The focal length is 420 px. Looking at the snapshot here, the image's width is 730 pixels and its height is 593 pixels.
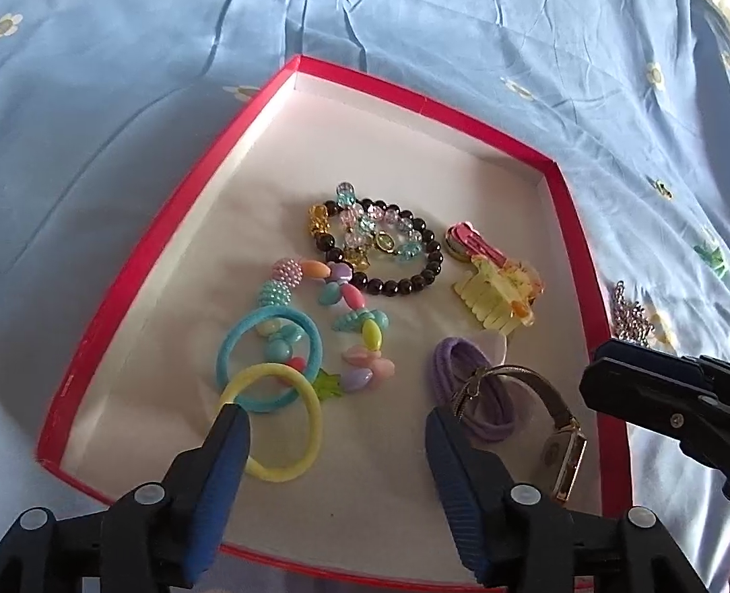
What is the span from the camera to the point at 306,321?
15.1cm

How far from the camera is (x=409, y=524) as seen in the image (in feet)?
0.426

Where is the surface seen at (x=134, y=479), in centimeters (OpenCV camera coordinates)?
(-7.3, 5.9, 10.9)

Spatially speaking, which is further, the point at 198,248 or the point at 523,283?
the point at 523,283

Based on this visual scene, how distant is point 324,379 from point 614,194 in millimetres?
334

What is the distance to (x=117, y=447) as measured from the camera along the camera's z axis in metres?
0.112

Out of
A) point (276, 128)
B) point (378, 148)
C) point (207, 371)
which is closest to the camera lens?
point (207, 371)

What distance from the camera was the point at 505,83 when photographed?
40.9 centimetres

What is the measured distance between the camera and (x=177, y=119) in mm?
210

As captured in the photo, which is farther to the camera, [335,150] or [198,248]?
[335,150]

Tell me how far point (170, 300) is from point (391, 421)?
0.320 feet

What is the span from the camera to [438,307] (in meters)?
0.194

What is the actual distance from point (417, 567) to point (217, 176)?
185 mm

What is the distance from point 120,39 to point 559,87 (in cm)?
50.2

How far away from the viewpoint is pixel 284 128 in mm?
240

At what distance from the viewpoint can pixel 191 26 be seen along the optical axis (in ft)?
1.039

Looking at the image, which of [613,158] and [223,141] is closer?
[223,141]

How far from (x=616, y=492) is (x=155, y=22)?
0.500m

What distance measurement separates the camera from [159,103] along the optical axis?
8.45 inches

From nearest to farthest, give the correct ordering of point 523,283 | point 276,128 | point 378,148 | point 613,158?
point 523,283 < point 276,128 < point 378,148 < point 613,158

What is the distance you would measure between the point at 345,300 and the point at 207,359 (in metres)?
0.060

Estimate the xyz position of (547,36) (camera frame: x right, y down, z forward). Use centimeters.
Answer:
(25.5, -35.5, 44.7)

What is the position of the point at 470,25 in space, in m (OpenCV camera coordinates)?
(0.136, -0.336, 0.424)
